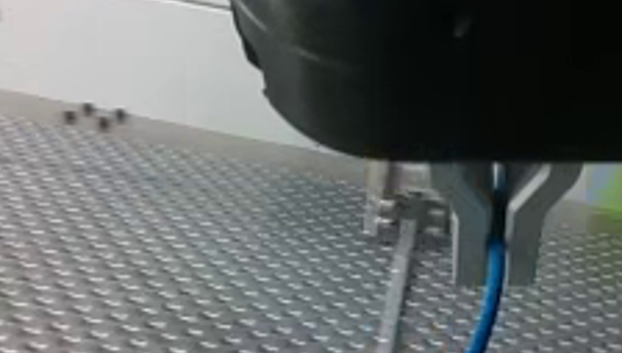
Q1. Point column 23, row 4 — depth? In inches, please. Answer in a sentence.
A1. Point column 23, row 4 lies at roughly 50.2 inches from the camera.

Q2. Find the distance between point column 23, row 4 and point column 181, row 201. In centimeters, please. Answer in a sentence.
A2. A straight line from point column 23, row 4 to point column 181, row 201 would be 78.3 centimeters long.

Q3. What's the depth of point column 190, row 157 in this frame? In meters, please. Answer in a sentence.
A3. The estimated depth of point column 190, row 157 from the camera is 0.690 meters.

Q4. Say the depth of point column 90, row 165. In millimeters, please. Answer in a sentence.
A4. The depth of point column 90, row 165 is 649 millimeters.

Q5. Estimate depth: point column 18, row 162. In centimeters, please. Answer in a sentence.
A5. From where the picture was taken, point column 18, row 162 is about 64.2 centimeters away.

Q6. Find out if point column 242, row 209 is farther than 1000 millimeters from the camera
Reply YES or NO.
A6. NO

